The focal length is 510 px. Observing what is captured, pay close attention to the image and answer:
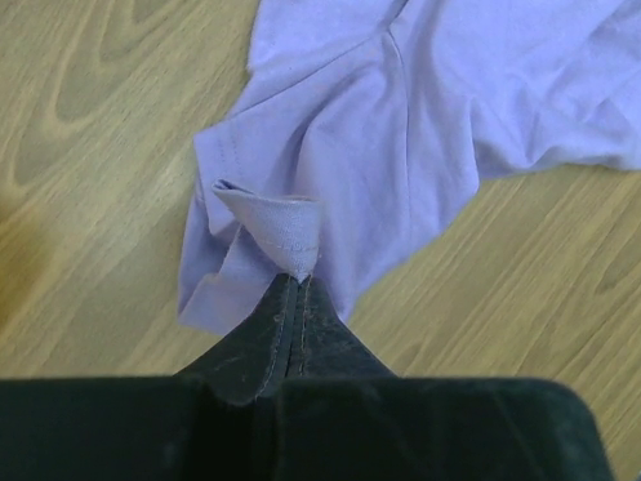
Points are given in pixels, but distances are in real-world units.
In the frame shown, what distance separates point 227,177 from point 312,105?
53 mm

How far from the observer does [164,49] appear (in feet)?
0.756

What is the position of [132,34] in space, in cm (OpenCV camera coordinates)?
(-8.6, -9.4, 22.7)

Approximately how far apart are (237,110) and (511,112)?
0.443 feet

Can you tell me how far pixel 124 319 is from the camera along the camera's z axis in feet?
0.828

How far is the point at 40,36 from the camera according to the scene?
0.728 feet

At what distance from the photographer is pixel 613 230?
0.283 meters

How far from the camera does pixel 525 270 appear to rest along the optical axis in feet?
0.917

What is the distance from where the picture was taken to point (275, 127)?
0.239 meters

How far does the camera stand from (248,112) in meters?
0.235

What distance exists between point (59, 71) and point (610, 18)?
0.273 metres

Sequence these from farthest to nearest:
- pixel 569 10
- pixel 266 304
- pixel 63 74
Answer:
pixel 569 10 > pixel 63 74 > pixel 266 304

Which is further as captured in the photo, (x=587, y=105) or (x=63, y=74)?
(x=587, y=105)

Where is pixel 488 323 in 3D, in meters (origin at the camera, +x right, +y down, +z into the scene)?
(0.094, 0.046, 0.282)

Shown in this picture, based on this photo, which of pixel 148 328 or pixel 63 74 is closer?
pixel 63 74

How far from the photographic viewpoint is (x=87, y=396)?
0.109ft

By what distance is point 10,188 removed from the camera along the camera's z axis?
0.233 m

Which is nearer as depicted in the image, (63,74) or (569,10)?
(63,74)

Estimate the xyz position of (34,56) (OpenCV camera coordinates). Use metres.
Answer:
(-0.129, -0.083, 0.223)

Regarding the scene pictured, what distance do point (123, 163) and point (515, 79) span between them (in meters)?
0.196

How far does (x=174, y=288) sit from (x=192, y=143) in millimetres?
72

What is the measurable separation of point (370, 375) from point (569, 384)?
269mm

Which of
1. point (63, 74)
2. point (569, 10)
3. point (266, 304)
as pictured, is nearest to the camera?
point (266, 304)
